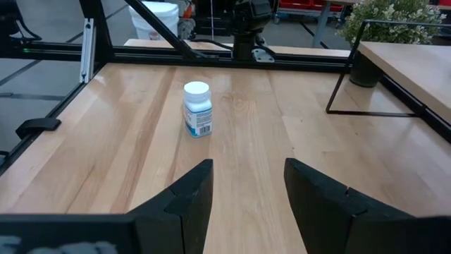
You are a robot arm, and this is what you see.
the vial at (196, 98) lateral position vs fingertips: left 0.059 m
fingertips to the vial at (196, 98) along approach axis: 0.255 m
